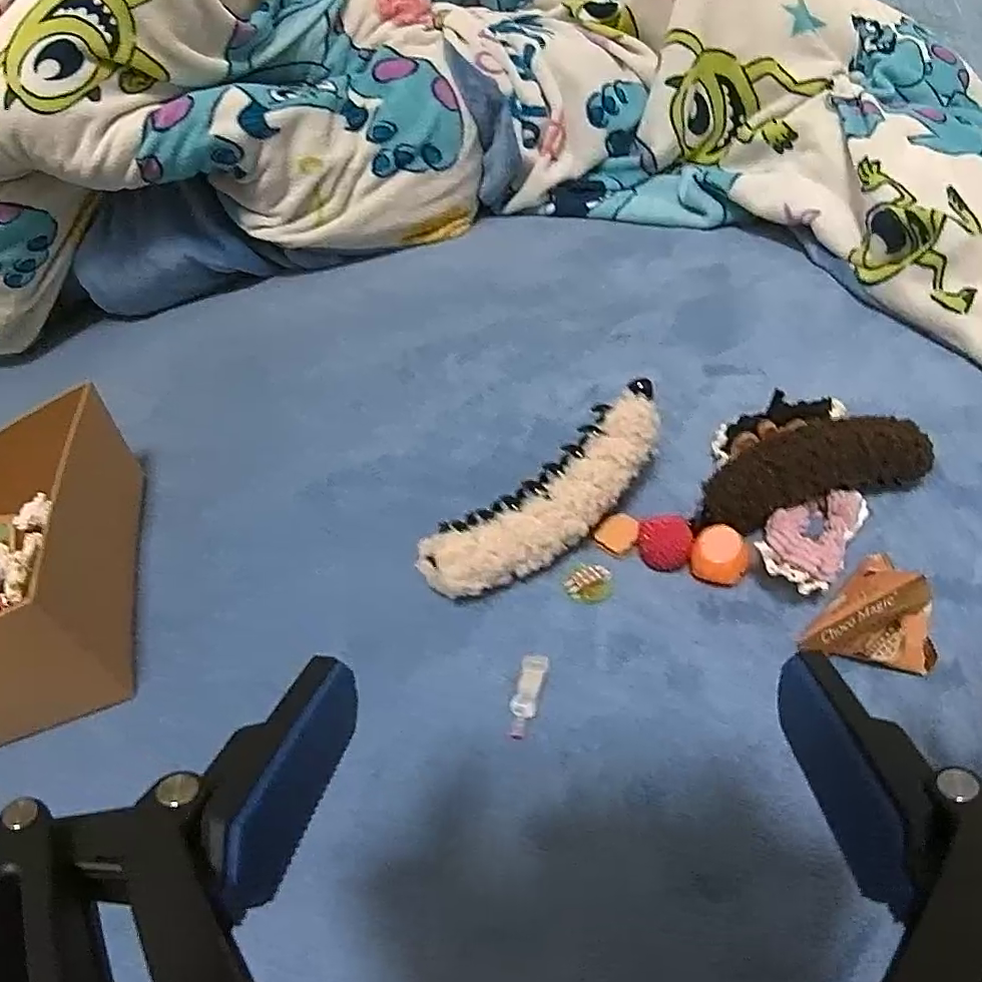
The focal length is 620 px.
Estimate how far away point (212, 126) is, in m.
0.384
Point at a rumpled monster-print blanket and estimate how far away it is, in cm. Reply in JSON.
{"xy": [426, 82], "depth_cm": 47.0}
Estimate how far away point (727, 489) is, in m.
0.262
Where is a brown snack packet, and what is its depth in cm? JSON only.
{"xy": [872, 618], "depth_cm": 20.7}
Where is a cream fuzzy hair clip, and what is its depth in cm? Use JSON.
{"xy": [546, 513], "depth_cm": 25.9}
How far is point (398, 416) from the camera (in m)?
0.355
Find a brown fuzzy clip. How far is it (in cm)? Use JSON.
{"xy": [827, 463], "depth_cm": 25.7}
